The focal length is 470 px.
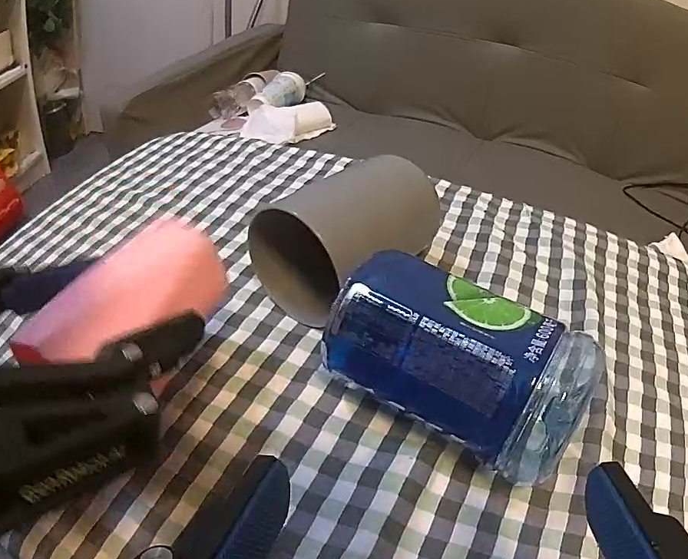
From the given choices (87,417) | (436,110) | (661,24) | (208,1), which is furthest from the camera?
(208,1)

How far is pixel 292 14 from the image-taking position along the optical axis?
1.120 m

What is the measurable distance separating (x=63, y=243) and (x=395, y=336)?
0.296 metres

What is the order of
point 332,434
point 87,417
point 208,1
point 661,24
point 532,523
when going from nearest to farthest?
point 87,417, point 532,523, point 332,434, point 661,24, point 208,1

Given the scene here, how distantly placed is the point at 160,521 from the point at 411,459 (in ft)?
0.384

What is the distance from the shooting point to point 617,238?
0.345 metres

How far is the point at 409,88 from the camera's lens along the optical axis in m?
1.067

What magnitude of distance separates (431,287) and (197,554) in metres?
0.145

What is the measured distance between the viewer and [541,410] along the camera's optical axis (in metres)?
0.154

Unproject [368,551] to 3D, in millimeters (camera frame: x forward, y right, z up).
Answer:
(164, 6, -106)

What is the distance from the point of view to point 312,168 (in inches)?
16.48

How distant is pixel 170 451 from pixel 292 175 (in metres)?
0.268

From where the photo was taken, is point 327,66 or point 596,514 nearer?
point 596,514

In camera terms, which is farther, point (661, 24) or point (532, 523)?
point (661, 24)

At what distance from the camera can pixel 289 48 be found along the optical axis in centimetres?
115.8

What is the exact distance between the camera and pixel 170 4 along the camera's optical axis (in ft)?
4.494

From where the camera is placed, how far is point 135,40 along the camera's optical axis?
4.948ft

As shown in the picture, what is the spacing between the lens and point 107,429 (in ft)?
0.375

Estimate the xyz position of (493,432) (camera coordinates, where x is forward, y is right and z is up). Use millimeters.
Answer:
(162, 54, -57)

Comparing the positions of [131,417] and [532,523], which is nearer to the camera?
[131,417]

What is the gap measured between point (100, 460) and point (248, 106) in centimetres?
103.8

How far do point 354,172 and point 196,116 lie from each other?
2.941 feet

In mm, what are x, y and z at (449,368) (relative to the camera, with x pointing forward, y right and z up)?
(173, 39, -33)
